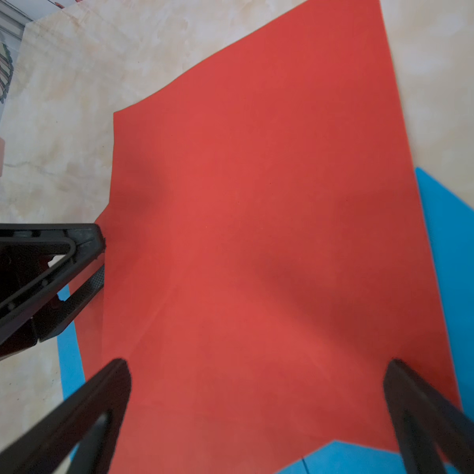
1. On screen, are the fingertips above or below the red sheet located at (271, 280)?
Below
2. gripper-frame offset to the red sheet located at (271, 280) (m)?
Right by 0.006 meters, up by 0.012 meters and forward by 0.039 meters
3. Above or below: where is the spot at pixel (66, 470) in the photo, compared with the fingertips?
Below
